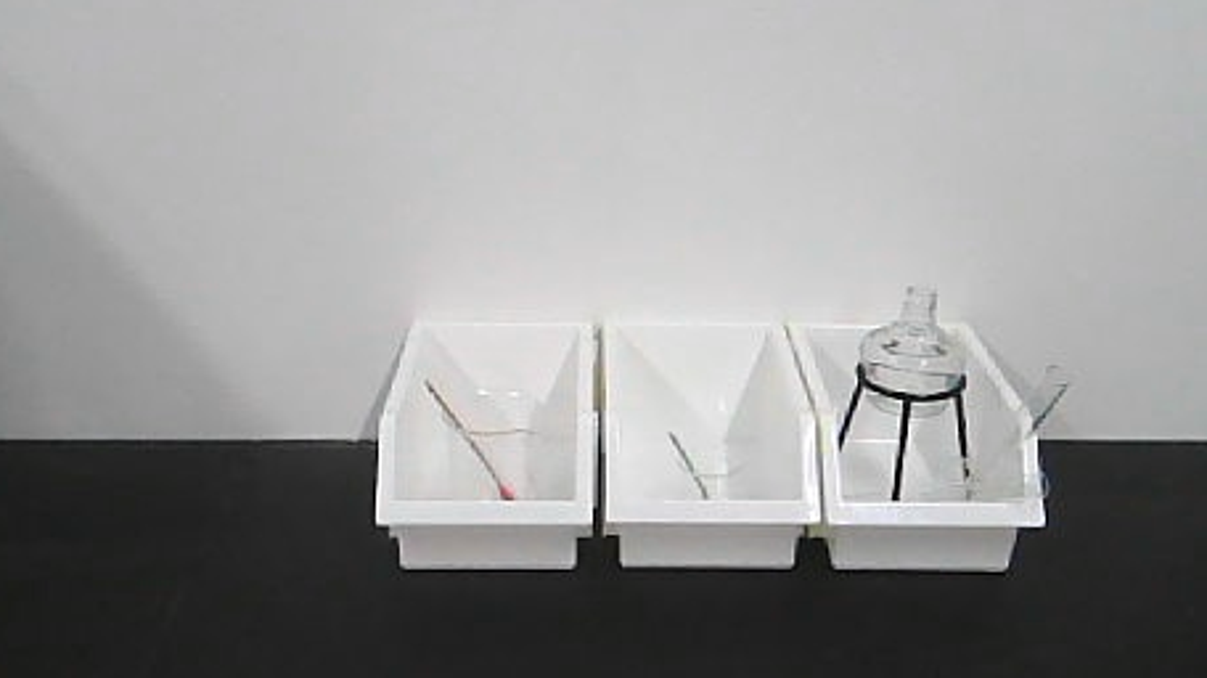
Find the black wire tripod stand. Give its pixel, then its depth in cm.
(951, 393), 105.0 cm
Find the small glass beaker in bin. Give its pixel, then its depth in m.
(493, 414), 1.117 m
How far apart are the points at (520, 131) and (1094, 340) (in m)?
0.52
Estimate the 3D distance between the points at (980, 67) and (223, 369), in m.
0.67
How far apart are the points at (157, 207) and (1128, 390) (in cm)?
84.6
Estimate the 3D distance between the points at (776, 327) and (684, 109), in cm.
19.8
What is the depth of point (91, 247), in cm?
108.6
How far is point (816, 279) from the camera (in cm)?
108.8
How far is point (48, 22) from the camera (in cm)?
101.2
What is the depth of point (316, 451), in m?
1.14
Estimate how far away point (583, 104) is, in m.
1.03
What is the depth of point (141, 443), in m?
1.15
